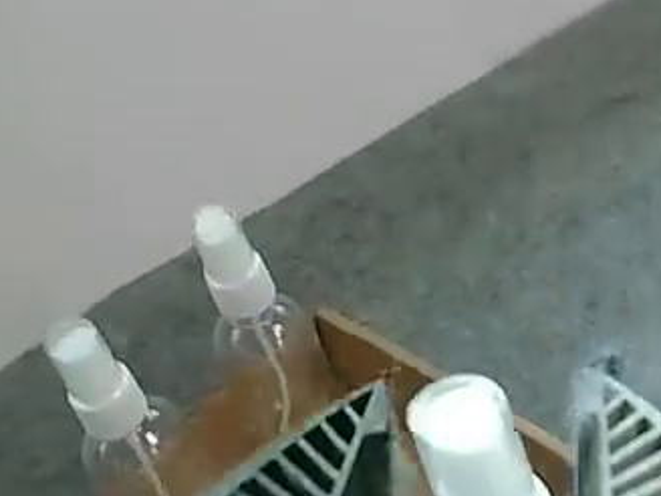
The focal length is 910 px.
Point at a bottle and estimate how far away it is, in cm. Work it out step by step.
Position in the image: (131, 430)
Edge pixels: (85, 436), (174, 405)
Span in pixels = sqrt((174 - 85)**2 + (436 - 405)**2) = 94 px
True span ~ 3.4 cm
Distance from the camera = focal length * true span / span in pixels = 910 * 3.4 / 94 = 32.9 cm
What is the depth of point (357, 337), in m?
0.418
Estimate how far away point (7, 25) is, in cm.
42.5
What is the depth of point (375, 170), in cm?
57.4
